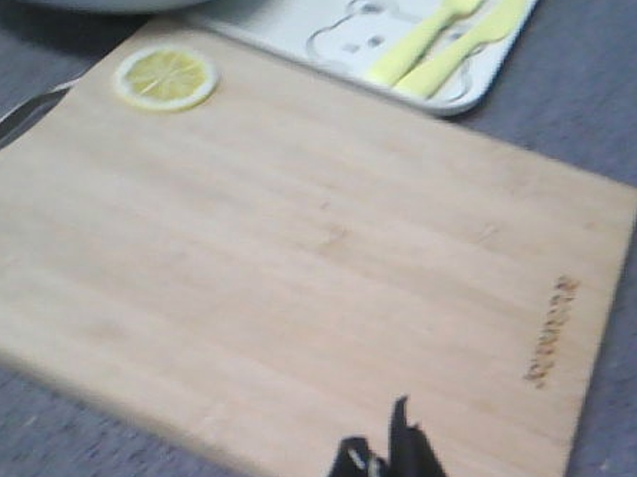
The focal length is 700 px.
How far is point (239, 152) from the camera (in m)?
0.396
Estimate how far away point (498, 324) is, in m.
0.341
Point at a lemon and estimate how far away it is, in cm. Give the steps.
Pixel: (165, 76)
Edge pixels: (113, 78), (216, 78)
Span in the image = 216 - 113 = 103 px
Real span ~ 5.9 cm
Distance = focal length * real span / span in the image = 700 * 5.9 / 103 = 40.1 cm
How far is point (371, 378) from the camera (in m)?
0.315
